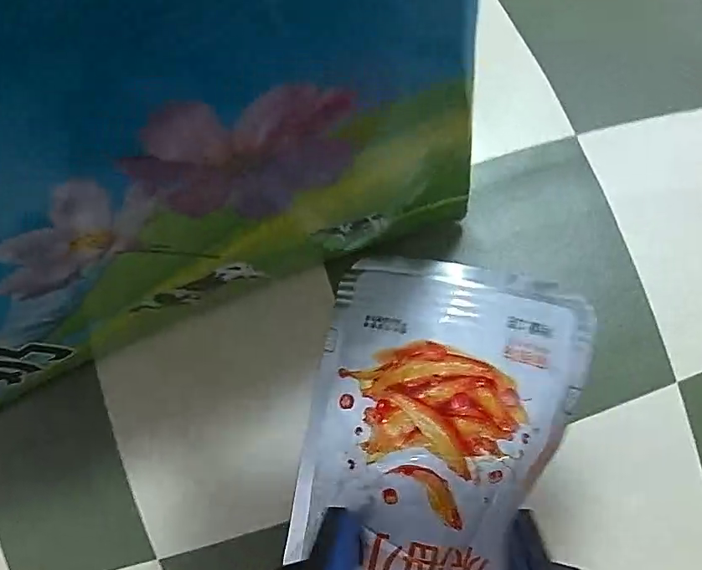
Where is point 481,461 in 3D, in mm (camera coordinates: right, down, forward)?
(27, 37, 102)

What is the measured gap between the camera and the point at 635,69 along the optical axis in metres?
0.12

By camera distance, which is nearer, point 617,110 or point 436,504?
point 436,504

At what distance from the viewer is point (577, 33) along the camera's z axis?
0.425 ft

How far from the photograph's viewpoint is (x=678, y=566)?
94 mm

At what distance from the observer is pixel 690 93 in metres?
0.12

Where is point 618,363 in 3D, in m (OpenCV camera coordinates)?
(0.062, 0.017, 0.108)

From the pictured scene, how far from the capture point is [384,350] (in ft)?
0.37

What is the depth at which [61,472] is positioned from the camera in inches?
5.16

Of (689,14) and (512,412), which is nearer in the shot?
(512,412)

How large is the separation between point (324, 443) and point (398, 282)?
40 mm

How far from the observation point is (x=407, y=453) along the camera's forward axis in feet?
0.35

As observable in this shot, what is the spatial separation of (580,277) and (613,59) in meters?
0.07

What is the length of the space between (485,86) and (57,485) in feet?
0.55

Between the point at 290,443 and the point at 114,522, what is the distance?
6.0 cm

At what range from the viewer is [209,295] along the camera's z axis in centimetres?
12.1

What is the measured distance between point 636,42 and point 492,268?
8.7 cm

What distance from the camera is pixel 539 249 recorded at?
0.386 ft

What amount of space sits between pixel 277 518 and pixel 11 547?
0.10 m

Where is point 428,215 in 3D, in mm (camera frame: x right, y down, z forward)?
(17, -16, 114)

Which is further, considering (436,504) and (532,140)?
(532,140)
